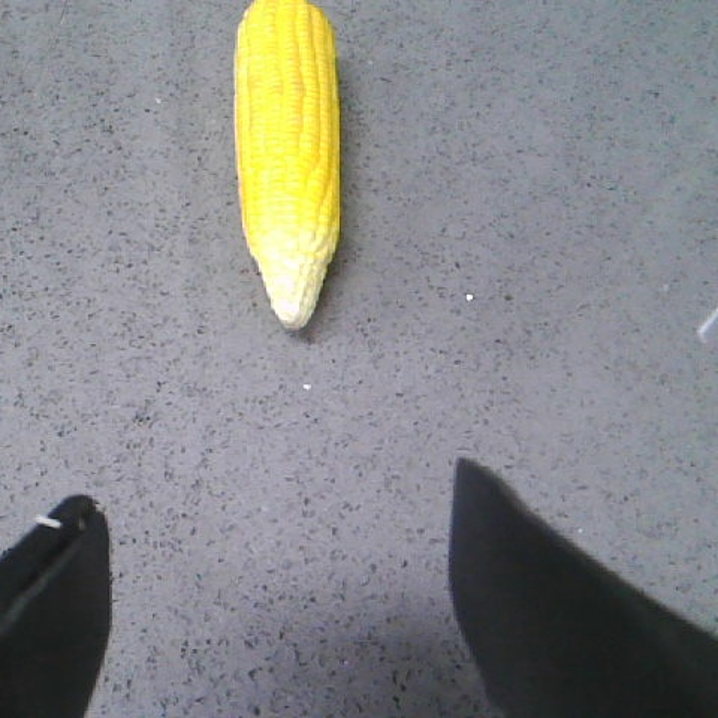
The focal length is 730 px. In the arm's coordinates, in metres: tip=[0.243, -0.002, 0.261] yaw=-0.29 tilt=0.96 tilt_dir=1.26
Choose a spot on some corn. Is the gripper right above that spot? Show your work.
Corn: at (286, 81)
Going straight down, the gripper lands at: (278, 701)
Gap right in the picture ≈ 0.006 m
Gap up in the picture ≈ 0.245 m
Picture right, in the arm's axes = (cos(yaw), sin(yaw)) = (cos(-0.29), sin(-0.29)) = (0.958, -0.286)
Picture up, in the arm's axes = (-sin(yaw), cos(yaw)) = (0.286, 0.958)
Move = gap right * picture right + gap up * picture up = 0.006 * (0.958, -0.286) + 0.245 * (0.286, 0.958) = (0.076, 0.233) m
Target = tip + move = (0.243, -0.002) + (0.076, 0.233) = (0.319, 0.231) m
Length of the move = sqrt(0.076^2 + 0.233^2) = 0.245 m
Lined up (within 0.02 m)? 0.245 >= 0.02, so no
